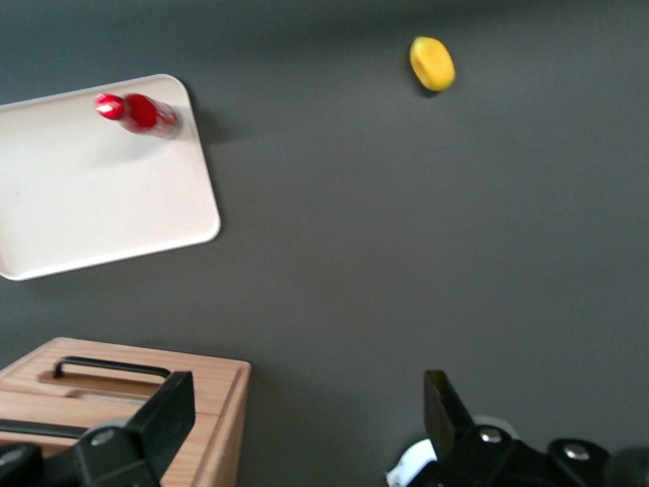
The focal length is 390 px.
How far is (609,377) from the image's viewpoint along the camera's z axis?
2.419 feet

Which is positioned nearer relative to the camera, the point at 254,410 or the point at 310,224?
the point at 310,224

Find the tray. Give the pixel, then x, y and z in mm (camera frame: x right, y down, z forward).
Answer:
[91,193], at (-377, -81, 616)

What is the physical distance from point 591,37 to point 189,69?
0.64 m

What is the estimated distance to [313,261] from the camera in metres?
0.66

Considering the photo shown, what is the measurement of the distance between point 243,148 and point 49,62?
309mm

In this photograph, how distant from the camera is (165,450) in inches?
4.66

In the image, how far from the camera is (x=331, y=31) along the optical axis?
0.59 m

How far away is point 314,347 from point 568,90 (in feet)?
1.97

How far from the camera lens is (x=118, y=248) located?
2.083ft

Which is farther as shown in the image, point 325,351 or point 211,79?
point 325,351

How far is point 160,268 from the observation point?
64.5 cm

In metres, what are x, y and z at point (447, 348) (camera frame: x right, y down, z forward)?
(0.214, 0.189, 0.704)

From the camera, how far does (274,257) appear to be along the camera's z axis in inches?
25.74

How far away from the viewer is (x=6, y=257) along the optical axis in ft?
2.05

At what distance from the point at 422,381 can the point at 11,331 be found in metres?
0.71

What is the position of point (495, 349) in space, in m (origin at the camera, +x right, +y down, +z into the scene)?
(0.304, 0.193, 0.711)

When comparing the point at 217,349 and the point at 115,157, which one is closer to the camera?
the point at 115,157
